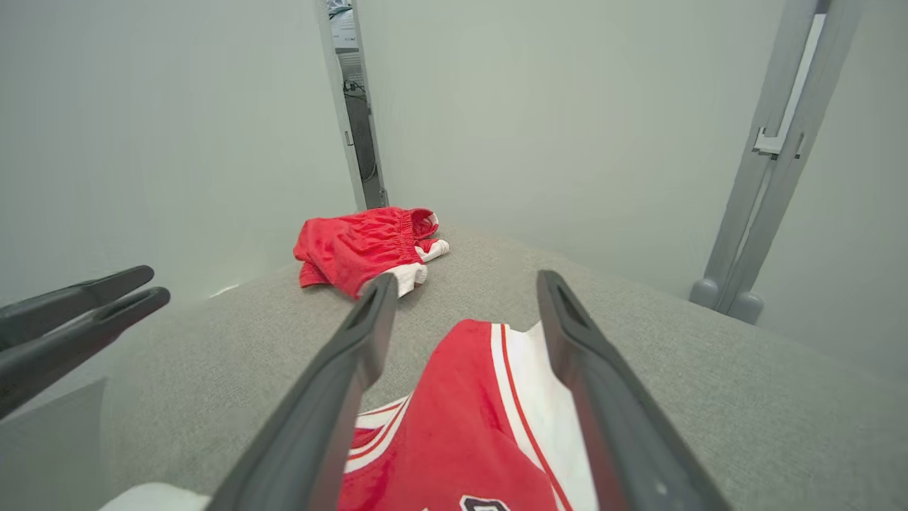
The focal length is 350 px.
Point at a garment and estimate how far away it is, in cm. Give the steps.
Pixel: (373, 242)
Edges: (294, 255), (448, 250)
Apparent span = sqrt((448 - 294)^2 + (255 - 250)^2) = 154 px
Real span ≈ 19.4 cm
Distance = focal length * real span / apparent span = 350 * 19.4 / 154 = 44.1 cm
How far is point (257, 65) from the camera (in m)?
0.710
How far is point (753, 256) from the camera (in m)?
0.545
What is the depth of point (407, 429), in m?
0.230
